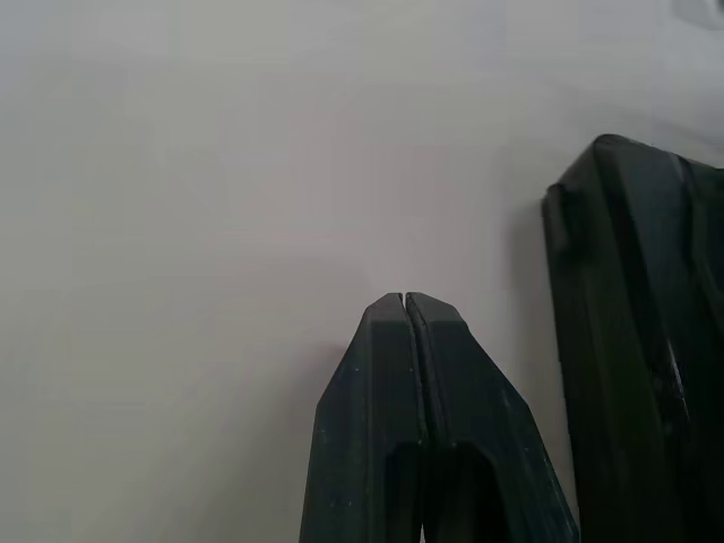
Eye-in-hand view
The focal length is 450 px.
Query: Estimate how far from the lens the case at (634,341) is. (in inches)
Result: 3.9 inches.
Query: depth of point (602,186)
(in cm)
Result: 12.8 centimeters.
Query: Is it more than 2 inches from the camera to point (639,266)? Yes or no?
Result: Yes.
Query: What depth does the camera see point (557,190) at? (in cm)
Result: 14.7 centimeters.
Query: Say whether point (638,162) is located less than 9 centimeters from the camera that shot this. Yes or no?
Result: No.
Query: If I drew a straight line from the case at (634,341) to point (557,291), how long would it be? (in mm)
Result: 38 millimeters.
